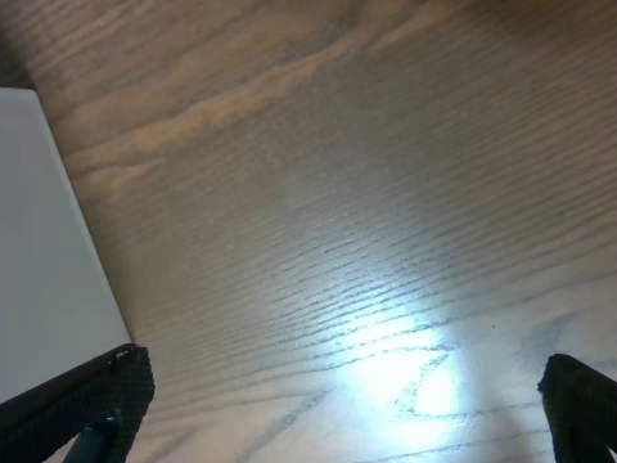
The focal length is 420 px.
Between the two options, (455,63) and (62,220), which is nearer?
(455,63)

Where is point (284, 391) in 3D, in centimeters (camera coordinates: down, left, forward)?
(11.0, 1.6, 29.0)

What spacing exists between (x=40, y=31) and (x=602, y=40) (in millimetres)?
312

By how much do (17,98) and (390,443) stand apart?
0.320 metres

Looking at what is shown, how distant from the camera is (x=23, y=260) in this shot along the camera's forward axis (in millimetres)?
242

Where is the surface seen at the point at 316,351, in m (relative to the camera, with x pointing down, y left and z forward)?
(0.079, -0.006, 0.275)

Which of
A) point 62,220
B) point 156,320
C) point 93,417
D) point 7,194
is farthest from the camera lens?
point 156,320

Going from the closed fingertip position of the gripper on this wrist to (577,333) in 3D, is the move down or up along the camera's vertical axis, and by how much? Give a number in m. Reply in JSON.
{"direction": "down", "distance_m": 0.026}

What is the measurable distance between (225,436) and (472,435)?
175 millimetres

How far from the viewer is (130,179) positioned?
27.2cm

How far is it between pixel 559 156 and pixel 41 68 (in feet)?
1.005

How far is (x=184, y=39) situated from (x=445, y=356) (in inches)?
9.62

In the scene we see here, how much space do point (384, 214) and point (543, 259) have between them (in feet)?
0.307

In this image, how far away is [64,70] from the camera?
0.262 m

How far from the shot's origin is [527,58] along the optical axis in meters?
0.202

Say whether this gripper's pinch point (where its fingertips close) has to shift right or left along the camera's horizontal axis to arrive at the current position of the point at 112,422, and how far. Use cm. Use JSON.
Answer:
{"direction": "left", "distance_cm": 4.7}

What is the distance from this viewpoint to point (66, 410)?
7.3cm

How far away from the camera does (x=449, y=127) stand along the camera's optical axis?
0.722 ft

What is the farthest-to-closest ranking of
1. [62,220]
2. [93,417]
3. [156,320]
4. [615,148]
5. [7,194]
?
[156,320] → [62,220] → [7,194] → [615,148] → [93,417]

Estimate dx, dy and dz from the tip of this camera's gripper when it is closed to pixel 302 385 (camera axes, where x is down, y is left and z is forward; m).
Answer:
(0.070, 0.011, 0.190)

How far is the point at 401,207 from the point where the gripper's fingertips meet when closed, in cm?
15.8

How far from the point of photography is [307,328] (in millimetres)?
272

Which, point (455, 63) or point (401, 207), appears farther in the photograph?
point (401, 207)

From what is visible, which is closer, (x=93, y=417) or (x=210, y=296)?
(x=93, y=417)

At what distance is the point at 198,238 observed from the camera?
0.272 metres

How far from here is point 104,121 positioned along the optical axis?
265 mm

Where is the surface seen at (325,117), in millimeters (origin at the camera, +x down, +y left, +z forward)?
(-64, -10, 234)
